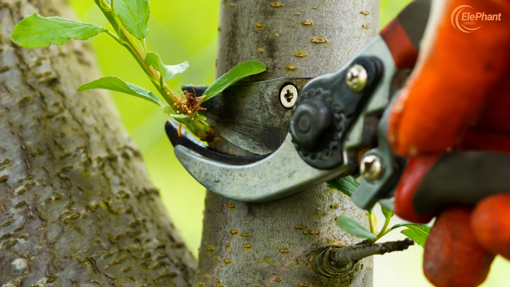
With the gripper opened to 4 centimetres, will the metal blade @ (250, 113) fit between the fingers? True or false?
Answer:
True.
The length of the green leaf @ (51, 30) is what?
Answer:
3.6 centimetres.
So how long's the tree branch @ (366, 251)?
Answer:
3.2 centimetres.
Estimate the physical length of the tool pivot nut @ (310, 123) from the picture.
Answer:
1.8 centimetres.
